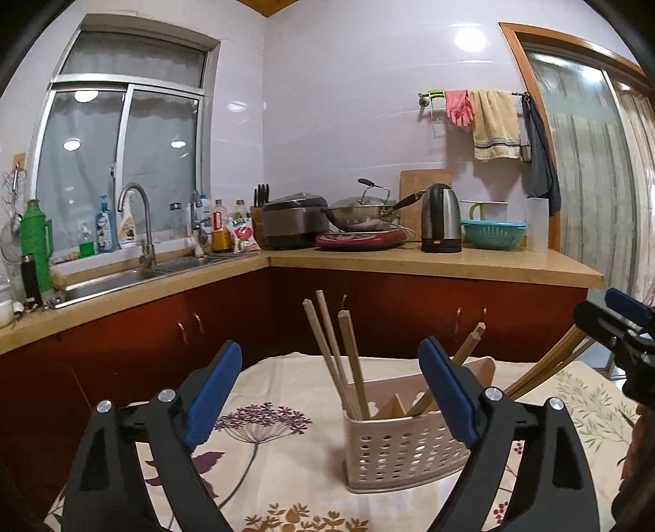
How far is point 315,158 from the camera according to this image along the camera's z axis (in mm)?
1386

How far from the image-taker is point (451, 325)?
2.095ft

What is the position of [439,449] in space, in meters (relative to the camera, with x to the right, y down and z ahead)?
(0.120, 0.189, 0.204)

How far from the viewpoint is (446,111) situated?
84.3cm

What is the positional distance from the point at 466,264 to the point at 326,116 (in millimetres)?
1218

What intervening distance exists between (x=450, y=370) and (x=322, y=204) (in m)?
1.106

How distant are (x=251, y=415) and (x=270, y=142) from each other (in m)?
1.663

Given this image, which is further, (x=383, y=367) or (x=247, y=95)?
(x=247, y=95)

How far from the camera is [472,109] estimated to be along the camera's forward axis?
2.619 feet

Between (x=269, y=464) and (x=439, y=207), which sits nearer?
(x=269, y=464)

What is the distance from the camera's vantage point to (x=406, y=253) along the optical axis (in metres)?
0.795

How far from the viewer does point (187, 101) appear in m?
1.177

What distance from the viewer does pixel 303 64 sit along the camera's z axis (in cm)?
126.2

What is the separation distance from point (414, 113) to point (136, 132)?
1.551 m

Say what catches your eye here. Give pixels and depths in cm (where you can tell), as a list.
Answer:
- sink (123,278)
- table (262,413): 38.9 cm
- L-shaped counter (430,262): 63.4 cm
- beige perforated utensil holder (405,446): 19.7 cm

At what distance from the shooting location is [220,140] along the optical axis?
127.3cm

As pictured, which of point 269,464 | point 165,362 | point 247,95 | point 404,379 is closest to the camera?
point 404,379

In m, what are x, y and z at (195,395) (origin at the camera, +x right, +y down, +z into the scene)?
(-0.049, 0.044, 0.074)
